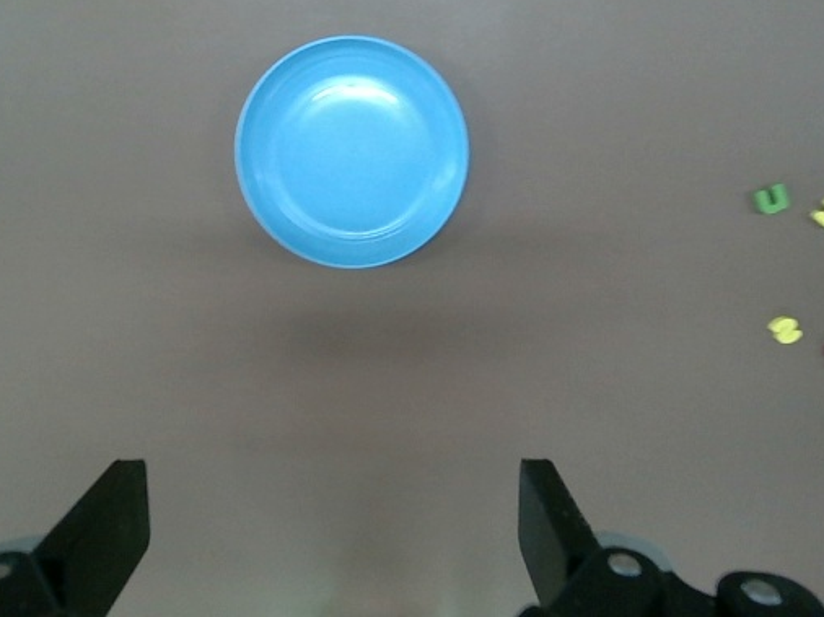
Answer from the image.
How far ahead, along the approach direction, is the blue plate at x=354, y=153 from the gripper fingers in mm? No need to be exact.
403 millimetres
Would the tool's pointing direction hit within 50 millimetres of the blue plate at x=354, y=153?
no
